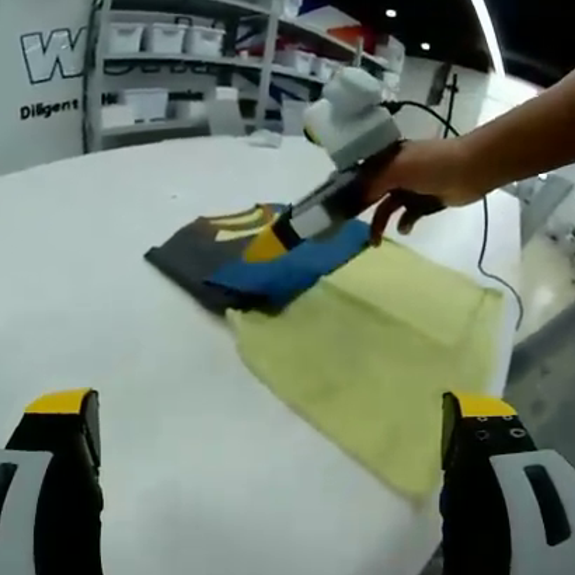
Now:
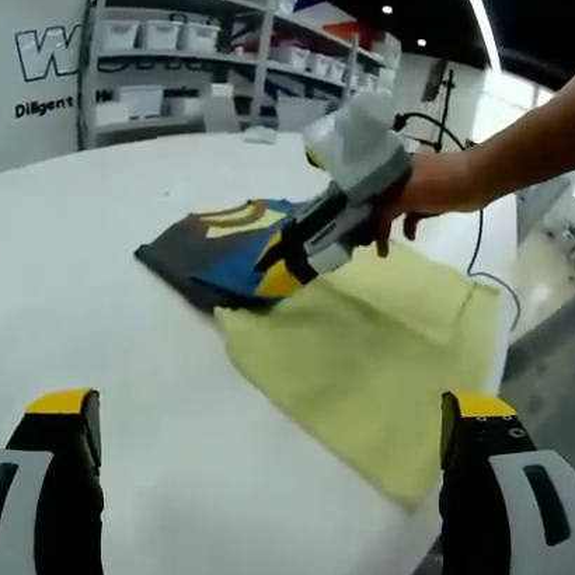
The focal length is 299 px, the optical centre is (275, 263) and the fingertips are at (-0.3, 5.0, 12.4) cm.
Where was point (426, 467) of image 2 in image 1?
[431, 465]
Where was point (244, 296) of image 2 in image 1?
[252, 296]
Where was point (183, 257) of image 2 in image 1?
[192, 260]
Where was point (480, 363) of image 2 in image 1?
[484, 365]
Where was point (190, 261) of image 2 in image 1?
[199, 264]
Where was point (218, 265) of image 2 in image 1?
[227, 268]
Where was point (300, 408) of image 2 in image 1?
[309, 408]
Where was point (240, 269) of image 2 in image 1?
[249, 271]
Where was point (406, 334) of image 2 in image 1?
[411, 335]
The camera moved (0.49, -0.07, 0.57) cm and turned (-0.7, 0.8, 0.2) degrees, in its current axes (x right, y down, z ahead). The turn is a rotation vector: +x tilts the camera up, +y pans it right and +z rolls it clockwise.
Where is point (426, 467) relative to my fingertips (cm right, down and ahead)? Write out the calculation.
Same point in image 1: (431, 465)
Lens distortion: too large to triangulate
Depth by eye ≈ 15.8 cm
Right of the camera ≈ 11.0 cm
Down from the camera ≈ 14.8 cm
From the fingertips = (right, down, depth) − fingertips = (11.0, 14.8, 15.8) − (-0.3, 5.0, 12.4) = (11.3, 9.8, 3.4) cm
Is that point where the fingertips would close? no
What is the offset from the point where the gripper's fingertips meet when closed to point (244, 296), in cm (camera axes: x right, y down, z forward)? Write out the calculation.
Same point in image 1: (252, 296)
Lens distortion: small
Corrected for the turn = (252, 296) rotated by (0.7, -0.8, -0.2) degrees = (248, 292)
Shift in x = 248 − 244 = 4 px, too small to triangulate
Depth by eye ≈ 28.7 cm
Right of the camera = (x − centre x) × depth ÷ focal length = (244 − 275) × 28.7 ÷ 299 = -3.0 cm
Down from the camera = (y − centre y) × depth ÷ focal length = (296 − 263) × 28.7 ÷ 299 = 3.2 cm
From the fingertips = (right, down, depth) − fingertips = (-3.0, 3.2, 28.7) − (-0.3, 5.0, 12.4) = (-2.7, -1.8, 16.3) cm
Is that point where the fingertips would close? no
